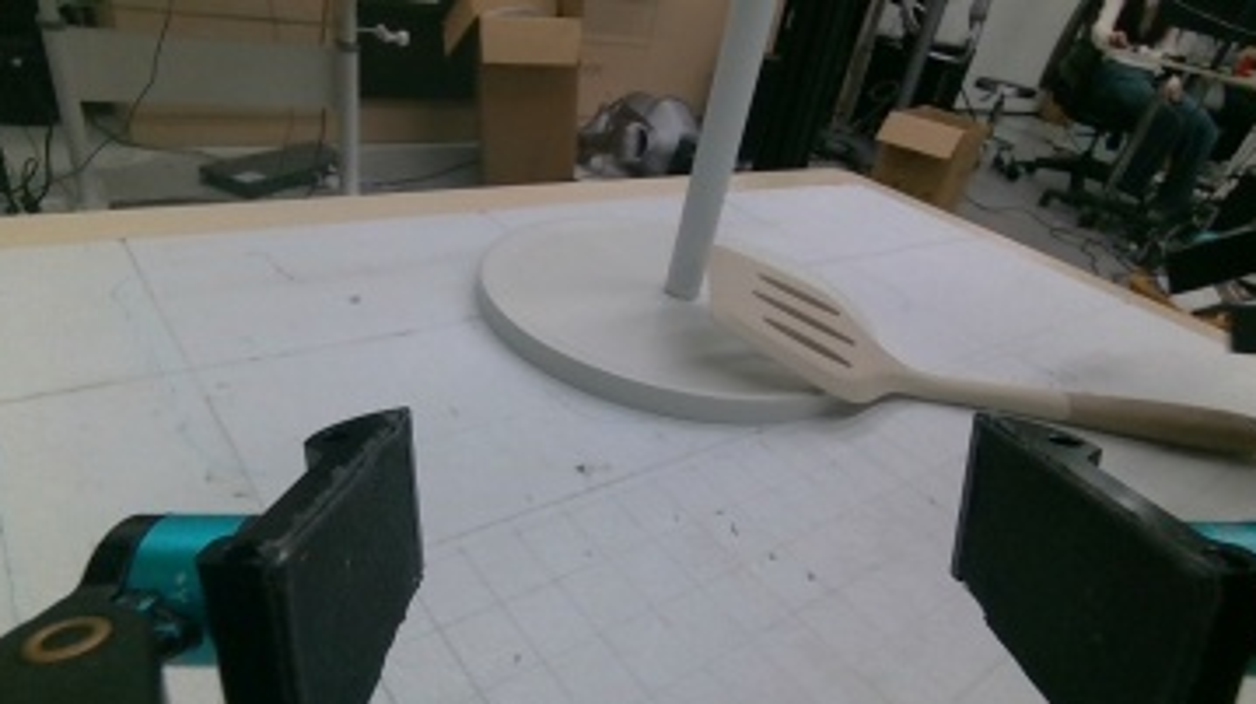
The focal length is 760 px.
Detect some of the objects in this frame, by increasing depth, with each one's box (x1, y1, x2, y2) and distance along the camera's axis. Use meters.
white round stand: [479, 221, 840, 424], 0.373 m
cardboard box: [444, 0, 581, 186], 2.140 m
cardboard box: [871, 105, 987, 210], 2.784 m
black office chair: [1022, 0, 1141, 224], 3.482 m

